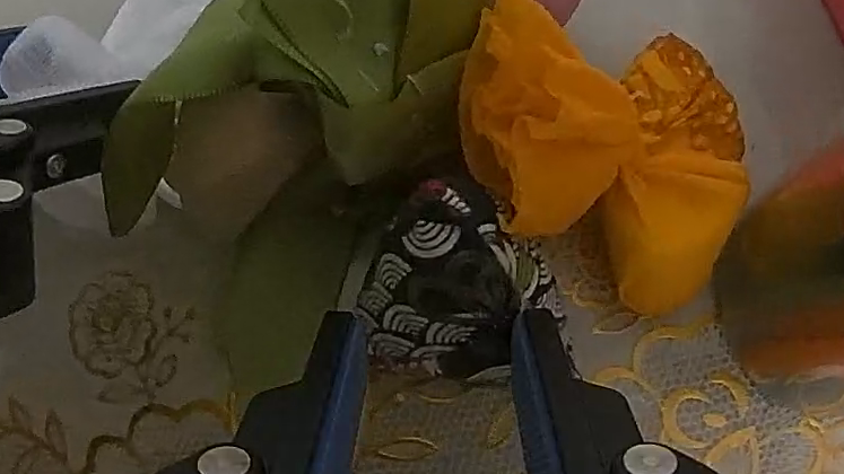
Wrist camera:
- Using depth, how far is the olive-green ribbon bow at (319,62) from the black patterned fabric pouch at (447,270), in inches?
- about 1.6 inches
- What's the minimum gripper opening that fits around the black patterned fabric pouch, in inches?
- about 1.0 inches
